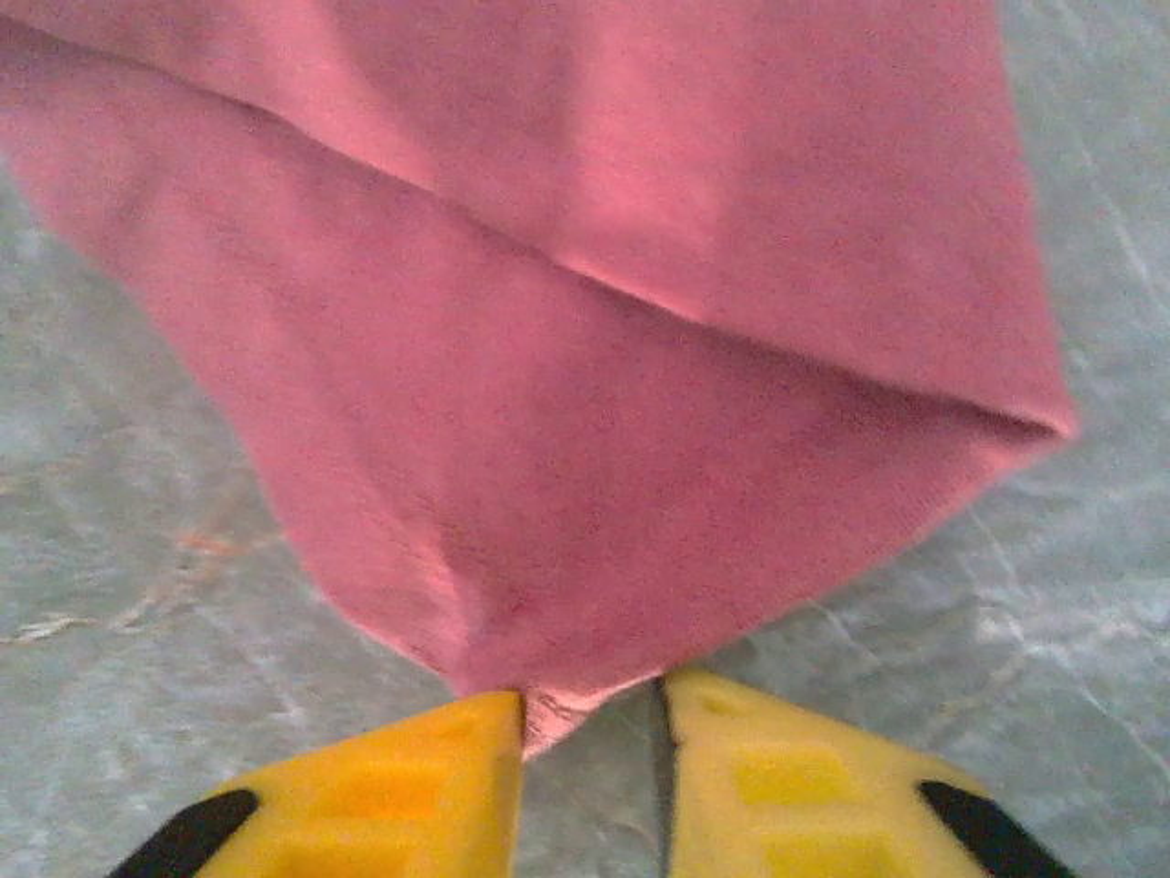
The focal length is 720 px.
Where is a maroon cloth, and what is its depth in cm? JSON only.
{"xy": [607, 321], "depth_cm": 9.3}
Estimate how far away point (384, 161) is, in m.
0.10
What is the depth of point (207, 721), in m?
0.13
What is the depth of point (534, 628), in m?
0.10
